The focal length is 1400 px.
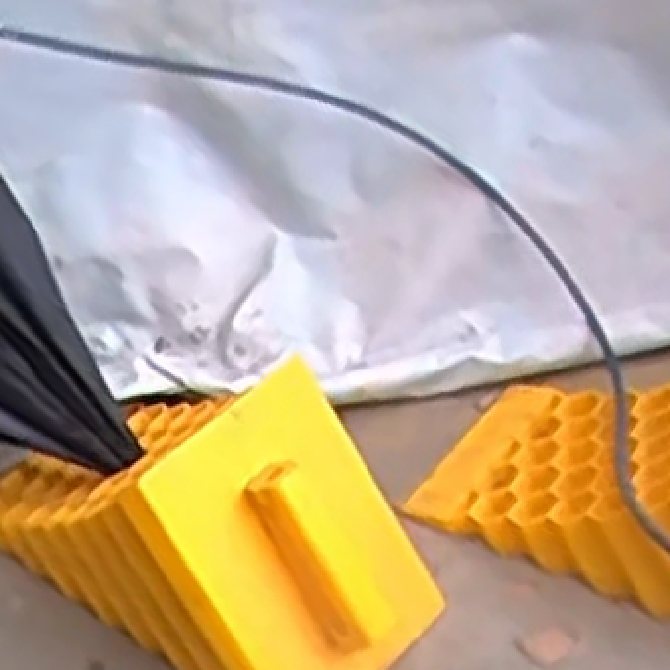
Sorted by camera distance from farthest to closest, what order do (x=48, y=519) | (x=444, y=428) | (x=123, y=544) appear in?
1. (x=444, y=428)
2. (x=48, y=519)
3. (x=123, y=544)

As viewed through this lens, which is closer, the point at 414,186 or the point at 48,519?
the point at 48,519

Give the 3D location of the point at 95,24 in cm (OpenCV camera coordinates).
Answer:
(-22.3, -28.9, 133.0)

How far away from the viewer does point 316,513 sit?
1.035m

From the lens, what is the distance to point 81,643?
45.16 inches

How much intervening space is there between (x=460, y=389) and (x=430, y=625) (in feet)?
0.972

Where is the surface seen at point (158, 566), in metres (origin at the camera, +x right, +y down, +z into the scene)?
(-0.131, 0.172, 1.030)

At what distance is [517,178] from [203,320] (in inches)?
13.32

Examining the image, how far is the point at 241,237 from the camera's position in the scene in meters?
1.385

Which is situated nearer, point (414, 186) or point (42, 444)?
point (42, 444)

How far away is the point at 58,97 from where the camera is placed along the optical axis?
134.9 centimetres

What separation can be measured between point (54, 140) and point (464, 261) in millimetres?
420

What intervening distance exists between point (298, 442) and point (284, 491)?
39 millimetres

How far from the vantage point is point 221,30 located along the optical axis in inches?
51.75

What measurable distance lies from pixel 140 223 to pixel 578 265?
1.418ft

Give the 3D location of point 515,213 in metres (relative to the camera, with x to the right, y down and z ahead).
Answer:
(0.177, -0.118, 1.378)

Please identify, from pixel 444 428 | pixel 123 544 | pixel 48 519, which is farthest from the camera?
pixel 444 428

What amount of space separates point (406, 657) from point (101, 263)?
0.516 meters

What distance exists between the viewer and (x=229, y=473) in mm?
1021

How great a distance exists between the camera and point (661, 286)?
1.398 meters

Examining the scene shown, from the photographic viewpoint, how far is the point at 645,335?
1.353 meters

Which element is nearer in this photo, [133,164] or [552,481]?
[552,481]

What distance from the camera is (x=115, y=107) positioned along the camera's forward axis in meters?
1.345
